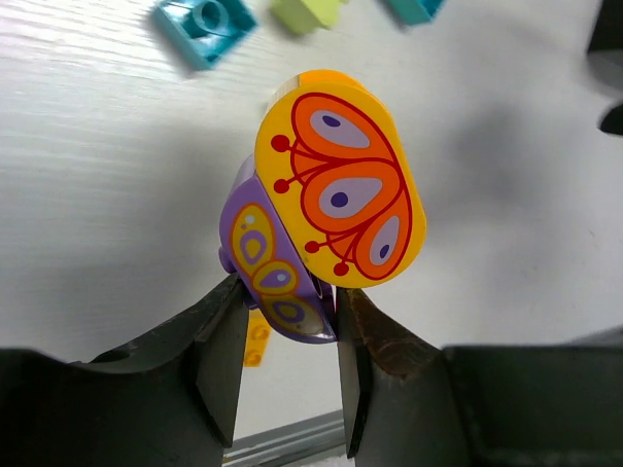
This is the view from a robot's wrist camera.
Is the surface at (13, 345) or is the surface at (397, 209) the farther one from the camera? Answer in JSON.
Answer:
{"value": "surface at (13, 345)"}
Is it the case that the surface at (568, 34) lies farther from the camera than the surface at (138, 112)? Answer in JSON.
Answer:
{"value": true}
Is the camera closer to the surface at (437, 309) than to the surface at (350, 25)? Answer in JSON.
Answer:
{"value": false}
Say the depth of the surface at (315, 218). Report lengths in millimetres. Answer in JSON.
Answer:
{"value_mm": 115}
